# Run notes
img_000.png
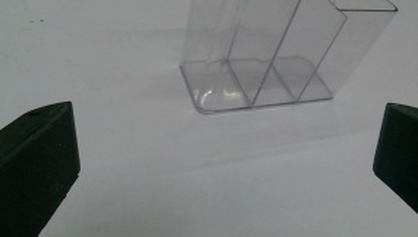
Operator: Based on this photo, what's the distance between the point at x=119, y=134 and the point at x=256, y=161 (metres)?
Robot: 0.092
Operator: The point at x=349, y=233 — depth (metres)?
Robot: 0.186
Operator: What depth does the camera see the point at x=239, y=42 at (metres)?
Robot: 0.183
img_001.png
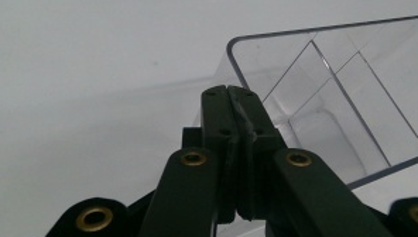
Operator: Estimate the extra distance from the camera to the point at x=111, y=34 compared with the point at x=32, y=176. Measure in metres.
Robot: 0.056
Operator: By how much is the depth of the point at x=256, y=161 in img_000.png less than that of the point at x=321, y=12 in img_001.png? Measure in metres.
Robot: 0.088
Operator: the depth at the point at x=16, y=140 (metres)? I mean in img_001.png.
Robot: 0.171
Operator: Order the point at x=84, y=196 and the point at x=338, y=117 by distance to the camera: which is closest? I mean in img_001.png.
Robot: point at x=84, y=196
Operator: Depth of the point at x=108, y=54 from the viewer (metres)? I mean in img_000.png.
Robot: 0.248
